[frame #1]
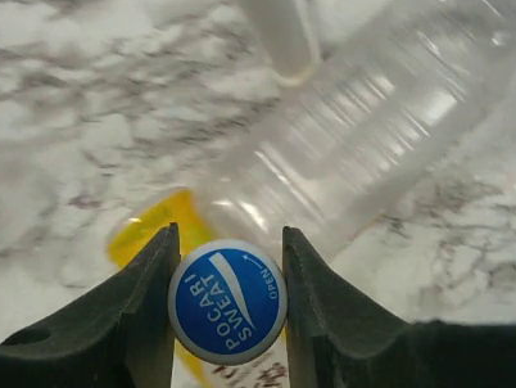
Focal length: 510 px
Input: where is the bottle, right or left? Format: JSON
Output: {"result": "right"}
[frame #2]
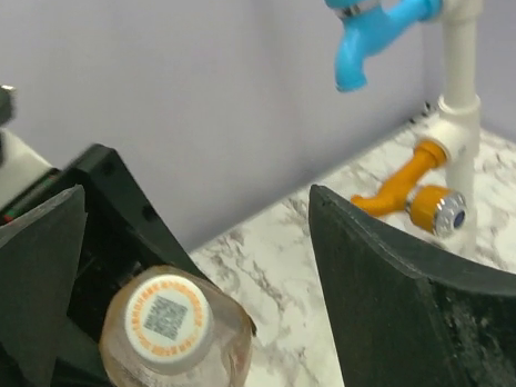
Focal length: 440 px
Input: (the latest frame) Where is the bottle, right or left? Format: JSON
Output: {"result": "left"}
